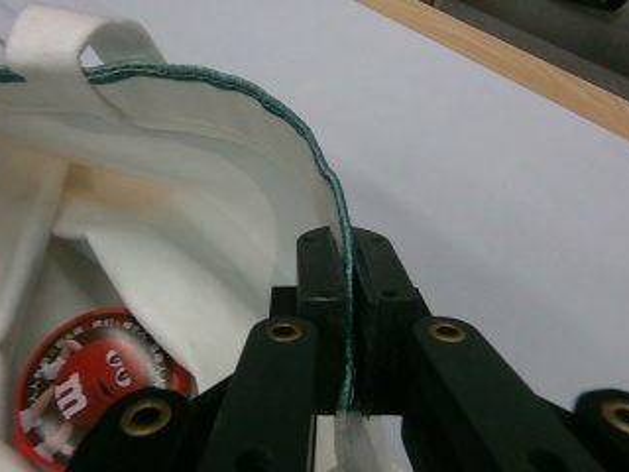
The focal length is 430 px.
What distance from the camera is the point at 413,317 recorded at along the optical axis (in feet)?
0.252

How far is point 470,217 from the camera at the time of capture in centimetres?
30.5

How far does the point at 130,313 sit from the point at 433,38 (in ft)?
1.309

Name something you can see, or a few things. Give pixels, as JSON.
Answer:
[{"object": "white carry handle", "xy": [71, 38]}]

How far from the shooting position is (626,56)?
54.10 inches

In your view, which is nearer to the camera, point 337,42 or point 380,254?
point 380,254

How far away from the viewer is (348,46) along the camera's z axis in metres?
0.397

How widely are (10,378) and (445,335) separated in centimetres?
21.7

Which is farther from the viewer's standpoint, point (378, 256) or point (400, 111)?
point (400, 111)

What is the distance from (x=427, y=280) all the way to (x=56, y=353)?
0.209m

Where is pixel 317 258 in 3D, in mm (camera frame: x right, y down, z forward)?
(1, 5, 95)

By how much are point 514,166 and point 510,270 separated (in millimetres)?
93

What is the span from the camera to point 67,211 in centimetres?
23.4

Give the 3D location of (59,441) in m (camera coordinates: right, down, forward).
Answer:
(-0.094, 0.076, 0.153)

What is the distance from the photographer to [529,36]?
1.410 metres

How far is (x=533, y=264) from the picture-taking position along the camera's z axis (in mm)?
288

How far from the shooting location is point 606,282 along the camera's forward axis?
28.4 cm

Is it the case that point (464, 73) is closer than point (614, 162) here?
No
